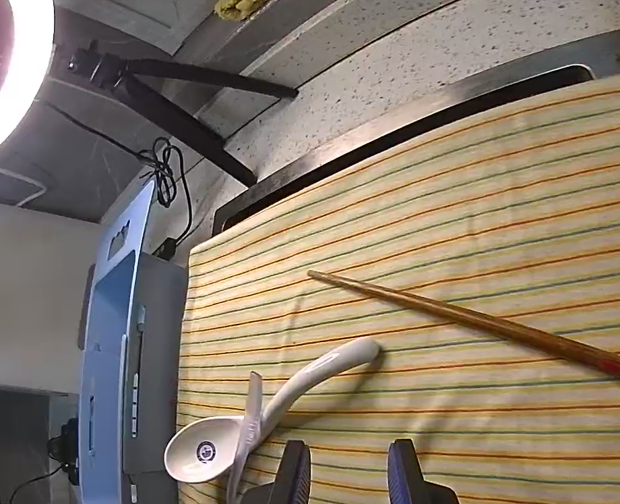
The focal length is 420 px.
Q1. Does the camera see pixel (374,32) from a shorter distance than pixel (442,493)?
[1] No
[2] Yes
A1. [1]

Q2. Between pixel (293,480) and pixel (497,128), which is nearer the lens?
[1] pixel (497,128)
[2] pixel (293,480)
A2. [2]

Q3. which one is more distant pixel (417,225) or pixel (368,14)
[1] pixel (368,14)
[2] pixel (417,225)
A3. [1]

